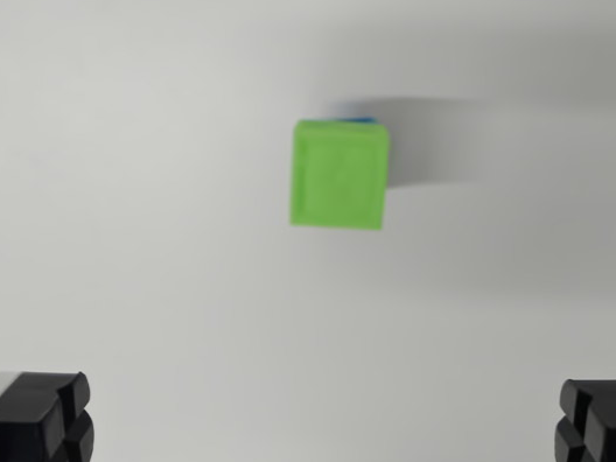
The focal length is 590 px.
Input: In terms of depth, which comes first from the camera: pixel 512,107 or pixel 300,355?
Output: Pixel 512,107.
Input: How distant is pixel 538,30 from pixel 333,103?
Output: Approximately 14.9 centimetres.
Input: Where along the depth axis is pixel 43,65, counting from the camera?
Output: Approximately 43.0 centimetres.
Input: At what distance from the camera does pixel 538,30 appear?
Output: Approximately 40.2 centimetres.
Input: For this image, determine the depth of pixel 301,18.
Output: Approximately 41.1 centimetres.
